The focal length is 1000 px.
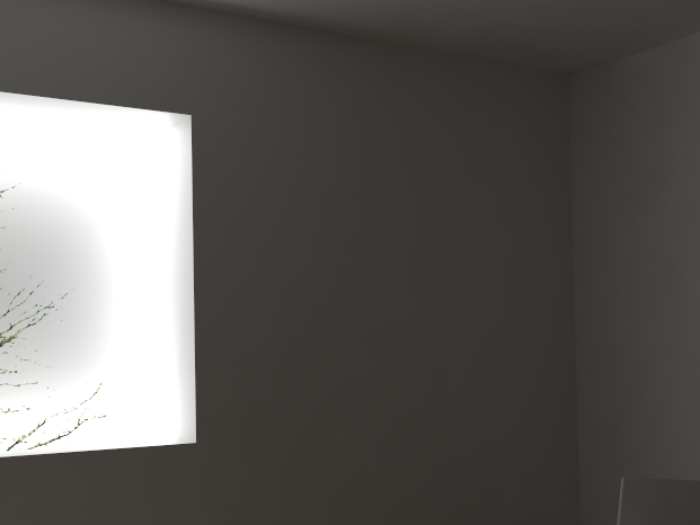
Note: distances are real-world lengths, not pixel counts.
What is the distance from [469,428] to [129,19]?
7.39 ft

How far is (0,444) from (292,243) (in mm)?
1363

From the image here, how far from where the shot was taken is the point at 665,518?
79.8 inches

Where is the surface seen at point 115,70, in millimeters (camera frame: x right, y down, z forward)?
(-862, -706, 3773)

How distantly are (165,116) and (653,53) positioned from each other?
7.26 ft

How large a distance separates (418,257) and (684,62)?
4.75 ft

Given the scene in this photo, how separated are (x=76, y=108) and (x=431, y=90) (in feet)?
5.20

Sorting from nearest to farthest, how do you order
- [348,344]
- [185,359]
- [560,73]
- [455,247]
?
[185,359]
[348,344]
[455,247]
[560,73]

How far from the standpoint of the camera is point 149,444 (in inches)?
149

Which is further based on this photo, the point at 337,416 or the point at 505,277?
the point at 505,277

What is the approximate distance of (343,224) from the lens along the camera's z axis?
4.23 metres

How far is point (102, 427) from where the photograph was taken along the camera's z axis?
4.03 m

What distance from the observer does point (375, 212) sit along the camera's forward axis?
433 centimetres

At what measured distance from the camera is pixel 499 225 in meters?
4.69

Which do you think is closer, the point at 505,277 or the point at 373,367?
the point at 373,367

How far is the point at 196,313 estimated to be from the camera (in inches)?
152

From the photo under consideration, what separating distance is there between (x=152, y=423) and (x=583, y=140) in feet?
8.05

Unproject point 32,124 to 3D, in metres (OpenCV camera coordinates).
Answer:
(-1.24, -0.54, 4.00)

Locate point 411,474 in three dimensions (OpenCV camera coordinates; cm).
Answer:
(27, 93, 431)

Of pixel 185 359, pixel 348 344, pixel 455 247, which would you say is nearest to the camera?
pixel 185 359

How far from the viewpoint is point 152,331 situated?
418cm

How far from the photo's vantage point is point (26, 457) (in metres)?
3.47

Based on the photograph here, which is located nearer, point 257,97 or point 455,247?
point 257,97
